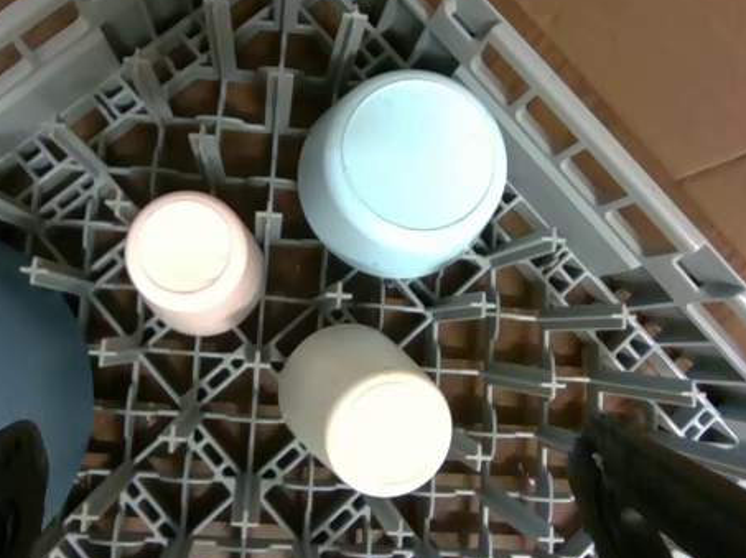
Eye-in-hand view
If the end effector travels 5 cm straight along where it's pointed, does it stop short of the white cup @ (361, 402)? Yes.
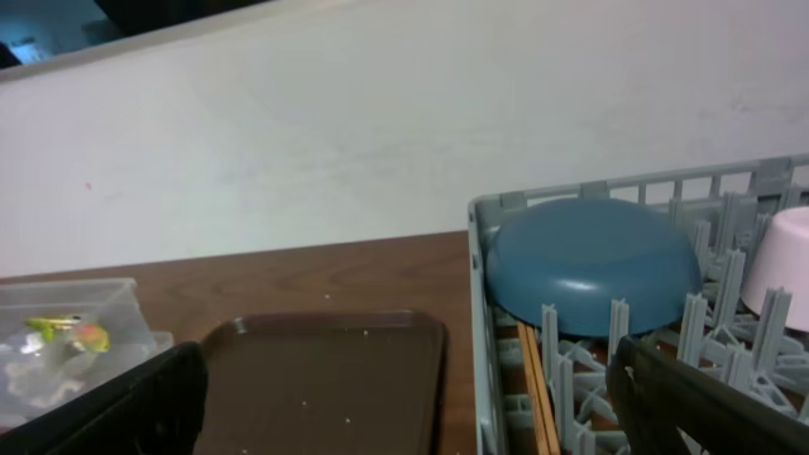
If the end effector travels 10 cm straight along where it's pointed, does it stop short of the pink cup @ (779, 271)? Yes.
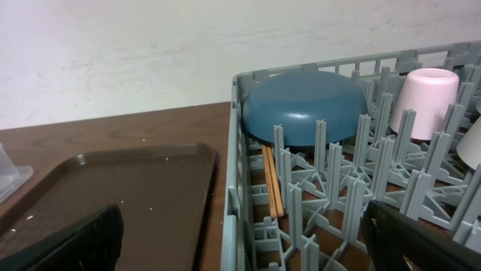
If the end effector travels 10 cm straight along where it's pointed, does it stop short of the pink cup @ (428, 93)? Yes.
